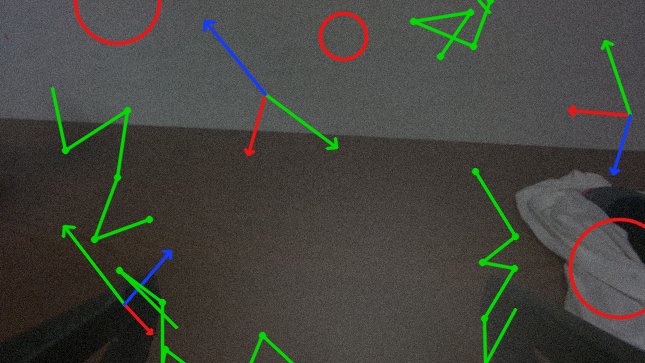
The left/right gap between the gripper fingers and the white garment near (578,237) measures 25.9 centimeters to the right.
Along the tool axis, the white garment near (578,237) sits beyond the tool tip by 20.2 centimeters.
